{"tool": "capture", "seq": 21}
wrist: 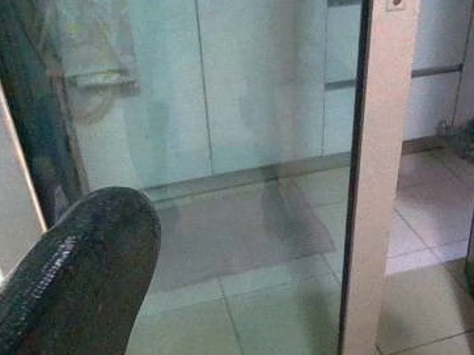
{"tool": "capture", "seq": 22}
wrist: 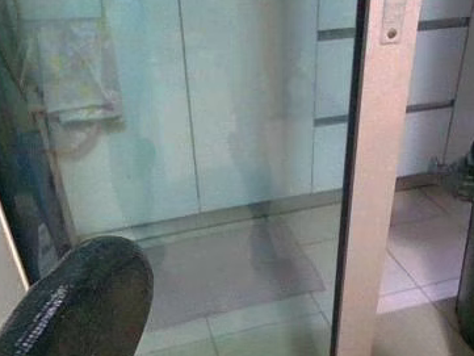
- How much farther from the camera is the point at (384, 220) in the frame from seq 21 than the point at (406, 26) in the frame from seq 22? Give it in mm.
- 183 millimetres
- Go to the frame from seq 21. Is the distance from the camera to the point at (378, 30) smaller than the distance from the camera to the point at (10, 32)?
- no
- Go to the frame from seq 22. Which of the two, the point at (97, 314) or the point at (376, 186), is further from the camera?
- the point at (376, 186)
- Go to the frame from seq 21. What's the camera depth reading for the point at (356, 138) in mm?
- 635 millimetres
